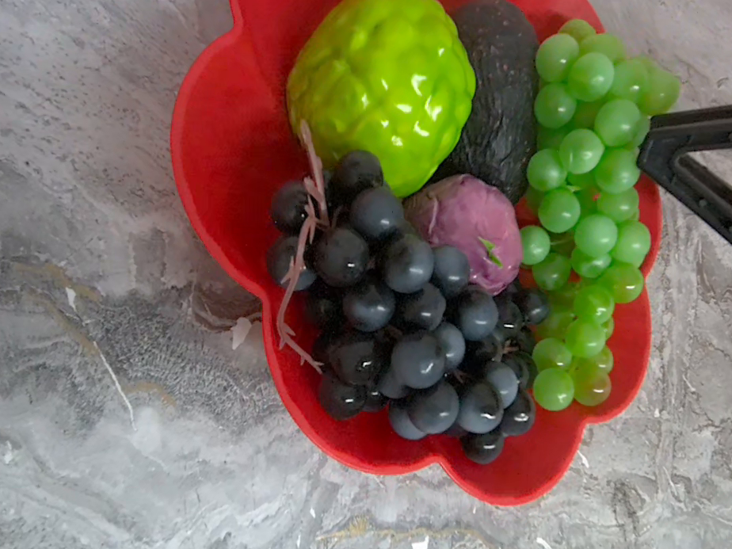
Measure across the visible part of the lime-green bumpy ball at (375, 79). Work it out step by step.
True span ~ 6.5 cm
Opposite edges: (315, 31), (455, 142)
Apparent span = sqrt((455 - 315)**2 + (142 - 31)**2) = 179 px
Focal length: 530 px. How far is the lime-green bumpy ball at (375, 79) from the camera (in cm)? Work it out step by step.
Depth = focal length * true span / apparent span = 530 * 6.5 / 179 = 19.2 cm
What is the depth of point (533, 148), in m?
0.252
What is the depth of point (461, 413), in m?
0.190
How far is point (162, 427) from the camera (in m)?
0.203
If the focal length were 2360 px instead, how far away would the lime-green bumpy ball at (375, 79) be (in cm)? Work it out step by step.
Depth = focal length * true span / apparent span = 2360 * 6.5 / 179 = 85.7 cm
